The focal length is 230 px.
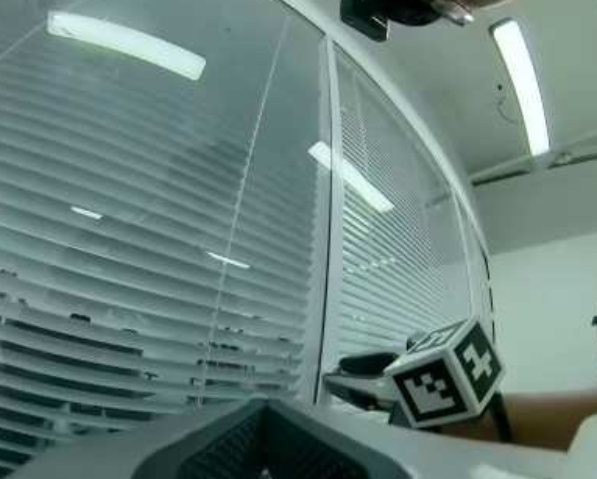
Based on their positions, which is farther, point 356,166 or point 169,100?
point 356,166

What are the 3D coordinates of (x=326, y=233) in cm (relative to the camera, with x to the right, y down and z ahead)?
(4.9, -1.1, 41.3)

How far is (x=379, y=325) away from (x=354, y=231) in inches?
7.79

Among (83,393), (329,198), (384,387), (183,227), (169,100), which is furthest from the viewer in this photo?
(329,198)

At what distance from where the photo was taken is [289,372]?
28.8cm

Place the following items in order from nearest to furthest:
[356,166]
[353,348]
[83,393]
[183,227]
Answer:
1. [83,393]
2. [183,227]
3. [353,348]
4. [356,166]

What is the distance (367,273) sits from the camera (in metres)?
0.47

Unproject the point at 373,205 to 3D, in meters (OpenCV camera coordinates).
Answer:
(0.181, -0.085, 0.575)

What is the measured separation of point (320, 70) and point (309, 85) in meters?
0.14

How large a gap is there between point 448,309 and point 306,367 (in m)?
0.71

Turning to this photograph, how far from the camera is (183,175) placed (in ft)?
0.91

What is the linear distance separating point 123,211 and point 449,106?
2.94 metres

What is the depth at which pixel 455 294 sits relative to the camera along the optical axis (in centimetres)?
88.0

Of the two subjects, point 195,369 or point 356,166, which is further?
point 356,166

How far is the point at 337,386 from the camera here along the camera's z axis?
0.829ft

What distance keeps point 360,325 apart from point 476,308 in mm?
1115

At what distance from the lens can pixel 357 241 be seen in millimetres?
481

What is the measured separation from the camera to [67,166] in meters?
0.18

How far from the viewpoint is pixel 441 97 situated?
83.56 inches

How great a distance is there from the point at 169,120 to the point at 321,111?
1.288 ft

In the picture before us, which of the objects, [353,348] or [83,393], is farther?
[353,348]

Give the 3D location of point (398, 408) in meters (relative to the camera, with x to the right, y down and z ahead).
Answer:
(0.100, 0.154, 0.181)

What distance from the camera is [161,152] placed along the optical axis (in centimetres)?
26.7
